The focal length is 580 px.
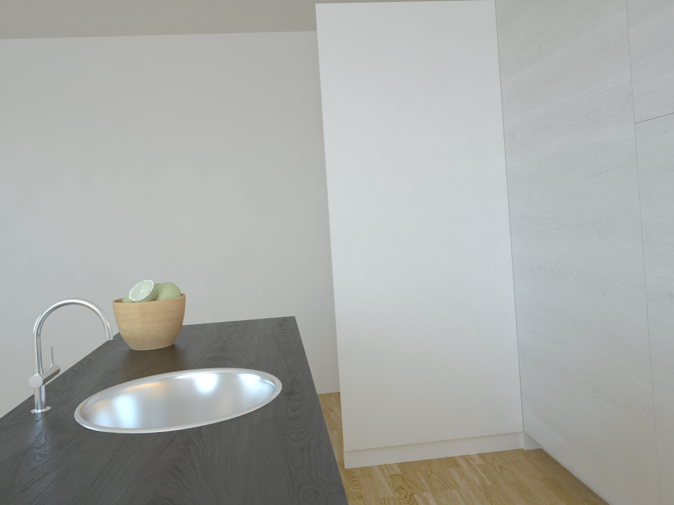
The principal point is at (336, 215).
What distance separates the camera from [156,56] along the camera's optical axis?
4219mm

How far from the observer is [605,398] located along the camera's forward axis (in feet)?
7.52

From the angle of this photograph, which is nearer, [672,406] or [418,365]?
[672,406]

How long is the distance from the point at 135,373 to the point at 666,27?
1.84 m

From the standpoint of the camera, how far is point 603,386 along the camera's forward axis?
7.55ft

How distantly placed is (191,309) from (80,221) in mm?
1006

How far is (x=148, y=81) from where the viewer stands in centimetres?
421

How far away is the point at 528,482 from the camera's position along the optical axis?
8.94 ft

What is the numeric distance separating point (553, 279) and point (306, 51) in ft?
8.44

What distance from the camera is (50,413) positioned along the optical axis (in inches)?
44.0

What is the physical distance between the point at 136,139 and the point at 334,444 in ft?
8.21

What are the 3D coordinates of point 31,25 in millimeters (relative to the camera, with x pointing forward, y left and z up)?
(3880, 2032, 1265)

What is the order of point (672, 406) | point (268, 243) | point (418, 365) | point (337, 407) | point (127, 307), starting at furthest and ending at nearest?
point (268, 243), point (337, 407), point (418, 365), point (672, 406), point (127, 307)

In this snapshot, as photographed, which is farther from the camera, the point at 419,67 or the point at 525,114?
the point at 419,67

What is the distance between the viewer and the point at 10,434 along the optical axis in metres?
1.01

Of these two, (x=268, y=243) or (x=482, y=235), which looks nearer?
(x=482, y=235)

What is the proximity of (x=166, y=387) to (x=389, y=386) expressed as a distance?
6.11 feet

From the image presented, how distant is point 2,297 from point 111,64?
1.81 m

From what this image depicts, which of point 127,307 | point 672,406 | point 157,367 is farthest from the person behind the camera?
point 672,406

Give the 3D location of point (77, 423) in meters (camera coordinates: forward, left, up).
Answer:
(1.04, 0.47, -0.37)

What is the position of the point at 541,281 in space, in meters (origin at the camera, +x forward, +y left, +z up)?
(2.78, -0.97, -0.31)

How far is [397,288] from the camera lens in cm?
302

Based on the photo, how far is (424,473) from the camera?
9.49ft
